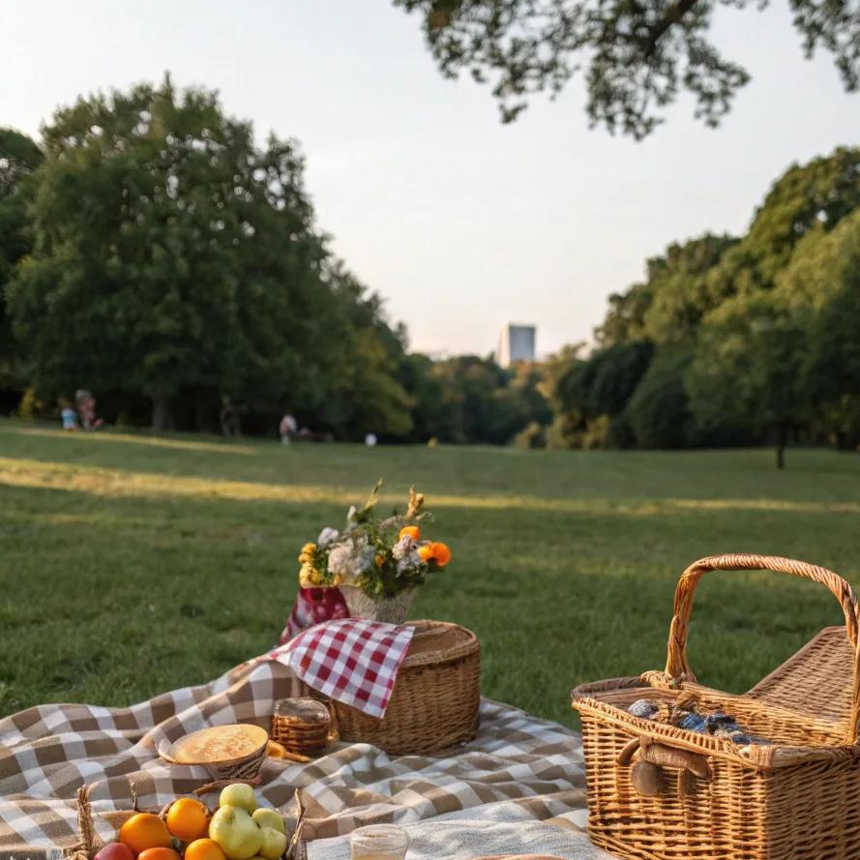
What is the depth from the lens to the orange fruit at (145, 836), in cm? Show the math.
Edges: (118, 837), (171, 837)
Real size across the view ~ 13.3 cm
Size in the image = 171 - 118 = 53 px
Focal length ~ 1190 px
Depth = focal length * real size / size in the image = 1190 * 13.3 / 53 = 298.6 cm
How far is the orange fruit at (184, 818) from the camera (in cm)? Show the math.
Edges: (187, 796), (187, 845)
Real size across the view ~ 12.4 cm
Size in the image = 845 - 796 = 49 px
Depth = focal length * real size / size in the image = 1190 * 12.4 / 49 = 301.1 cm
